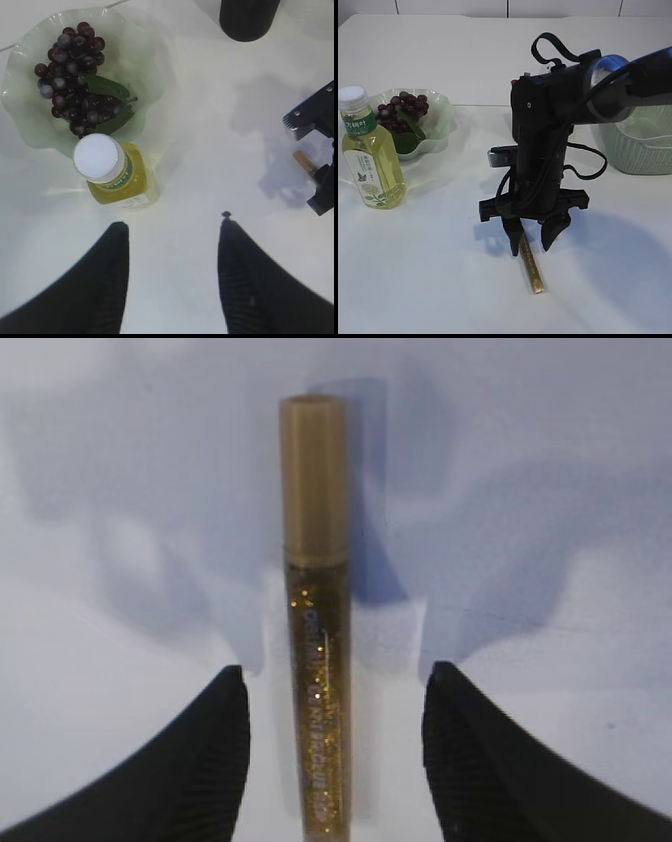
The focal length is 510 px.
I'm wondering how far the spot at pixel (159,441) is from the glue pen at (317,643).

approximately 55 mm

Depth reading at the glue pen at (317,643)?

approximately 115 mm

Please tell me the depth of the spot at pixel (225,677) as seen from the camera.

approximately 109 mm

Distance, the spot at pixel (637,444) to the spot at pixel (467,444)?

approximately 32 mm

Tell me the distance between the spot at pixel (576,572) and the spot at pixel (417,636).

approximately 38 mm

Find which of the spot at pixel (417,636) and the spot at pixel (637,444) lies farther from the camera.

the spot at pixel (417,636)

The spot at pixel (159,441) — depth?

approximately 109 mm

